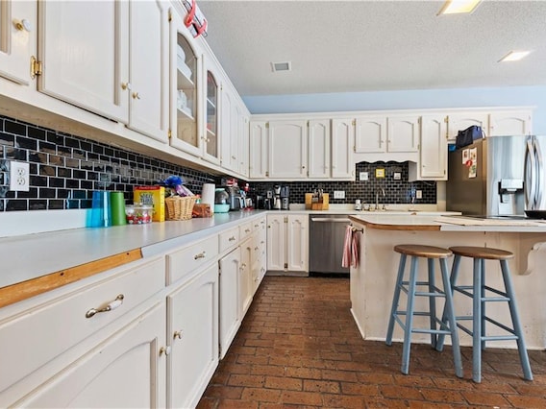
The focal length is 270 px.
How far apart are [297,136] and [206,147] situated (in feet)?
6.50

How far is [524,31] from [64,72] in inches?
147

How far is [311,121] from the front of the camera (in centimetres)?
385

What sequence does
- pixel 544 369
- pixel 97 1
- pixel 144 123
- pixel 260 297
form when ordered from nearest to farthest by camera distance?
pixel 97 1, pixel 144 123, pixel 544 369, pixel 260 297

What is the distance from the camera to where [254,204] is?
166 inches

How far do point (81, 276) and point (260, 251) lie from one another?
8.29 feet

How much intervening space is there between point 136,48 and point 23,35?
0.56 meters

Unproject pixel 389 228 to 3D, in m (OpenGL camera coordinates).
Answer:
(0.72, -0.14, -1.68)

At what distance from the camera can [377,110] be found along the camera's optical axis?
12.8ft

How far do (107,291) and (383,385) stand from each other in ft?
4.95

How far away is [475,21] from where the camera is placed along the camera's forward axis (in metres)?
2.48

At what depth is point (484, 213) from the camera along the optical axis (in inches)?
123

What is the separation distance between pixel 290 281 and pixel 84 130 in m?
2.76

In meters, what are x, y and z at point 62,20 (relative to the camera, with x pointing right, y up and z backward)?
(-0.69, 0.60, -0.88)

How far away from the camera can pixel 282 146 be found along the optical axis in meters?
3.92

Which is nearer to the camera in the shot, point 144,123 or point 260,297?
point 144,123

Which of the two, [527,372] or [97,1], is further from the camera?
[527,372]

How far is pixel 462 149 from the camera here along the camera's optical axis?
11.6 ft

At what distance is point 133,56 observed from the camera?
1.24m

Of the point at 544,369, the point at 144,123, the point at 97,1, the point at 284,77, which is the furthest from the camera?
the point at 284,77

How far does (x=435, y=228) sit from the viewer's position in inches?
64.3

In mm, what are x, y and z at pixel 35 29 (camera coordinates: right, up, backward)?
(-705, 519, -793)

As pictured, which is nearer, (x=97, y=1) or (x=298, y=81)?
(x=97, y=1)
